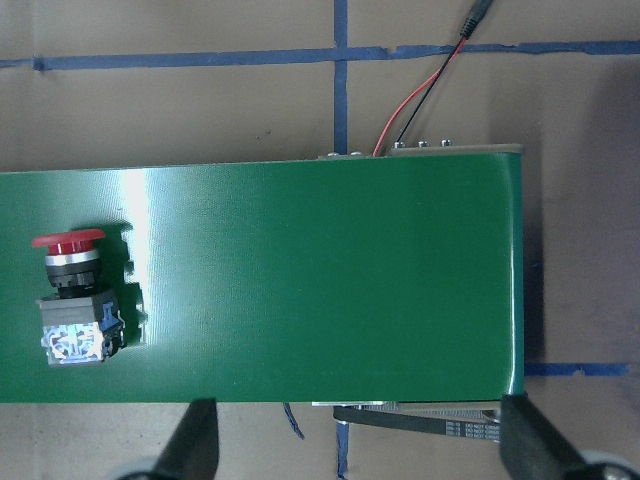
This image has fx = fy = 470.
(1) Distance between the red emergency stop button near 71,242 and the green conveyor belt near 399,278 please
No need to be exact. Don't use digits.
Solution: two hundred one millimetres
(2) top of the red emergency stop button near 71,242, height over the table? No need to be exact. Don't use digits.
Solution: eighty-six millimetres
